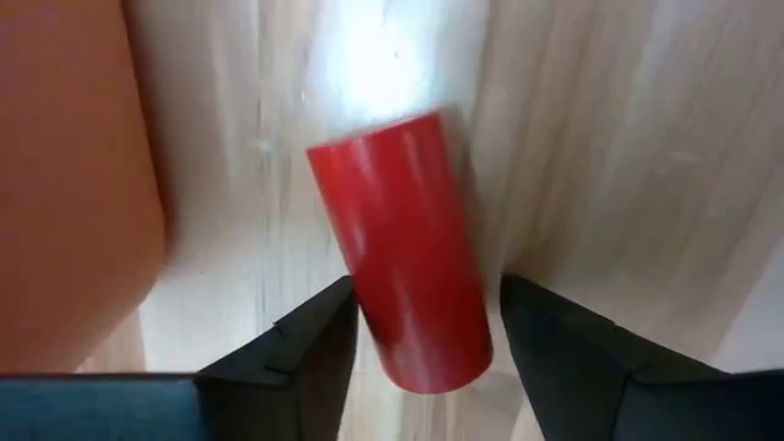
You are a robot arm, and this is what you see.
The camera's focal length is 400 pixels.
Q1. Tell me how wide the red cylinder block is. Give it in cm.
A1. 2.8 cm

